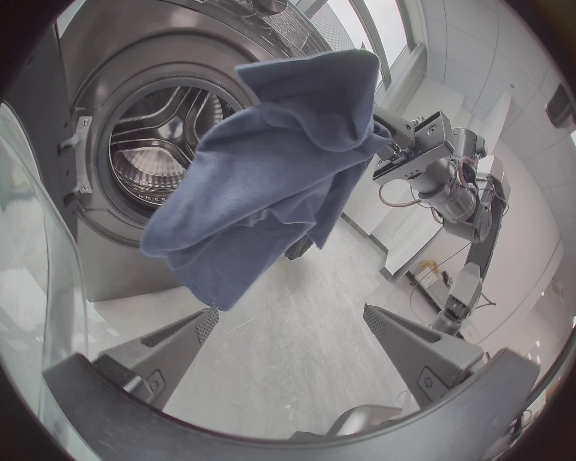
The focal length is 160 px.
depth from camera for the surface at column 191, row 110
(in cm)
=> 35.9 cm
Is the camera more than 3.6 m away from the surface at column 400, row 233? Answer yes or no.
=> No
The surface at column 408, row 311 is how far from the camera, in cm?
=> 127.5 cm
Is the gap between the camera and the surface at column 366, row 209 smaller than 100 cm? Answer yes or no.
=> No
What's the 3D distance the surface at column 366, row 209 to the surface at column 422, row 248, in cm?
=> 102.2 cm
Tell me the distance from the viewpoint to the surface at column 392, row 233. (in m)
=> 2.132 m
